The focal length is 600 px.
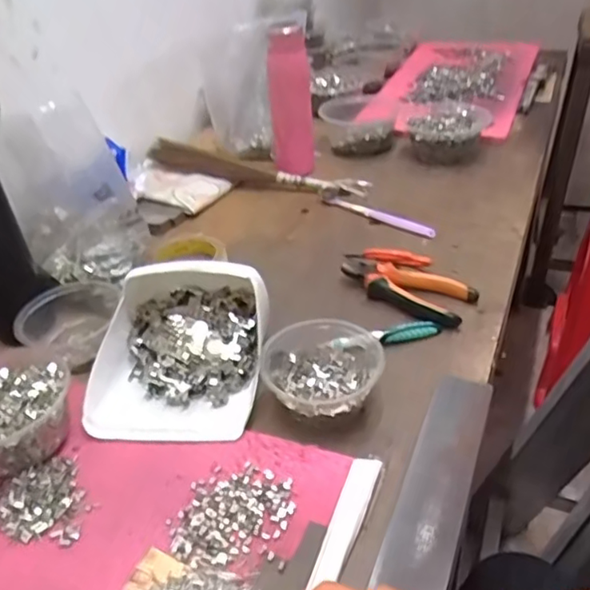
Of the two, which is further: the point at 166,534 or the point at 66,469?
the point at 66,469

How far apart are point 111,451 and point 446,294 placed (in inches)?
15.00

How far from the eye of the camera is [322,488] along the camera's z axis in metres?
0.467

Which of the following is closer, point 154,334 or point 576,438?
point 154,334

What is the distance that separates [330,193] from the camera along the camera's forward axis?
87.1 centimetres

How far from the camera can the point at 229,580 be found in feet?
1.347

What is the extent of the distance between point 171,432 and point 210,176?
50.6 centimetres

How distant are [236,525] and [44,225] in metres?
0.460

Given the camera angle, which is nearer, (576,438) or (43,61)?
(43,61)

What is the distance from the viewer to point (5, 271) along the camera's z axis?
61.4cm

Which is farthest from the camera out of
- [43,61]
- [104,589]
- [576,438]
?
[576,438]

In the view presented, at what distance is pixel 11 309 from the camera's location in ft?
2.049

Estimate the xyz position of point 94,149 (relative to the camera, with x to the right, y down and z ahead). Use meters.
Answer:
(-0.219, -0.159, 0.660)

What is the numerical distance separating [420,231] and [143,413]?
16.66 inches

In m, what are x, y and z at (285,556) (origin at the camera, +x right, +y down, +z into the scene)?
(-0.006, 0.182, 0.420)

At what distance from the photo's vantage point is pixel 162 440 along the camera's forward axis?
0.519 m

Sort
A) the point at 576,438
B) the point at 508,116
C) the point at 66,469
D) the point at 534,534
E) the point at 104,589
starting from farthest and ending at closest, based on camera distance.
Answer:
the point at 534,534, the point at 508,116, the point at 576,438, the point at 66,469, the point at 104,589

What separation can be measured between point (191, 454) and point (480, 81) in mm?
1027

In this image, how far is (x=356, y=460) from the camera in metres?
0.482

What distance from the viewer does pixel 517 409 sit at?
4.792 ft

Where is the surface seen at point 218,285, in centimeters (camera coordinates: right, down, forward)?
(-7.9, -1.0, 62.4)

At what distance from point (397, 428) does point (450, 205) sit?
1.305ft

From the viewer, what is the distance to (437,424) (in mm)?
515
